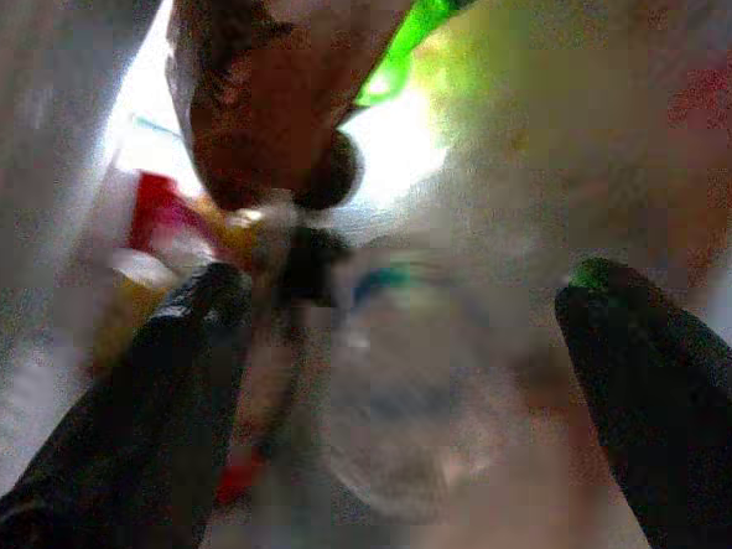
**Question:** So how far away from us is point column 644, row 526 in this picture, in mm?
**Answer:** I'd estimate 78 mm.

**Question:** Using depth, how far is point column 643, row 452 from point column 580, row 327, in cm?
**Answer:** The distance is about 2.5 cm.

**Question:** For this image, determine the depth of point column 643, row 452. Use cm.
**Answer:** It's 7.5 cm away.

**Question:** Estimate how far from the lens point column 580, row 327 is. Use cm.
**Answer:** Looks like 9.2 cm.

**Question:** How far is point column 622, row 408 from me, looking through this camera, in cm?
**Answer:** Roughly 7.9 cm from the viewpoint.

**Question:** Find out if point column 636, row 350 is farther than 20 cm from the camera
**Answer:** no

